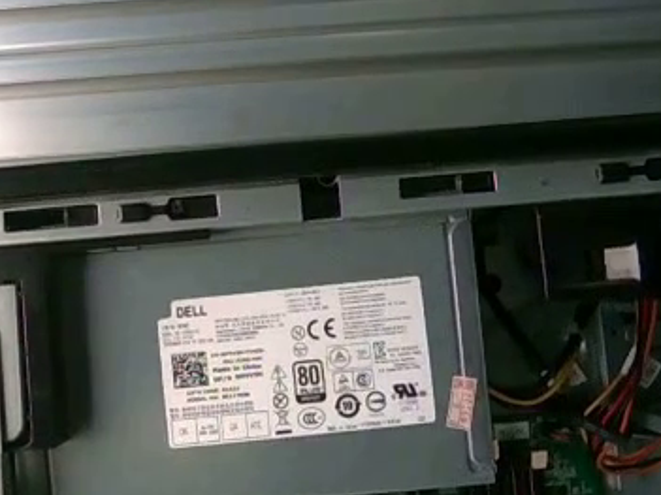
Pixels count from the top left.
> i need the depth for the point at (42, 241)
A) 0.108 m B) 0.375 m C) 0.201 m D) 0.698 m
C
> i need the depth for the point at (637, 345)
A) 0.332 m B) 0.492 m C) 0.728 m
A
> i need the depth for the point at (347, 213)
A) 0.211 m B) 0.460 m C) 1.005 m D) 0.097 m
A
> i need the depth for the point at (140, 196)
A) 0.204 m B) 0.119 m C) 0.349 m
A
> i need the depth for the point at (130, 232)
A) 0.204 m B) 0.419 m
A
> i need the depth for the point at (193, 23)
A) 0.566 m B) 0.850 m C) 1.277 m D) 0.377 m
D
